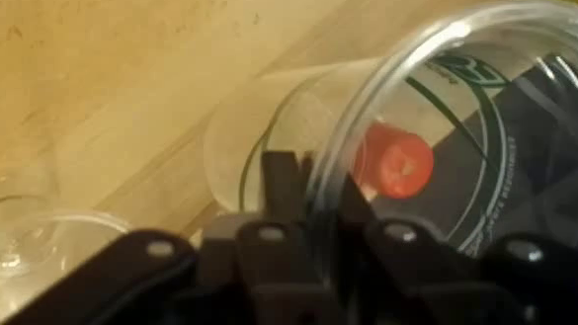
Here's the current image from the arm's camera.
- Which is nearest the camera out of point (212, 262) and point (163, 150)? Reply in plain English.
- Should be point (212, 262).
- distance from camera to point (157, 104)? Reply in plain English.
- Around 0.369 metres.
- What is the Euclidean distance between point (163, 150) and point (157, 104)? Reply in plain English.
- About 0.025 metres apart.
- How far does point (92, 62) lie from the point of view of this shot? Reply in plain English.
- Roughly 0.347 metres.
